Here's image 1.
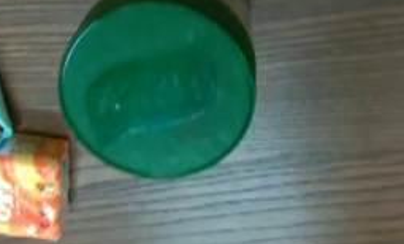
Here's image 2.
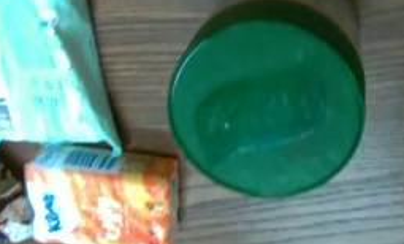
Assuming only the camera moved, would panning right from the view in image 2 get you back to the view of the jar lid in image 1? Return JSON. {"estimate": "yes"}
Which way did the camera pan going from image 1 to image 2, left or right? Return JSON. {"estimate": "left"}
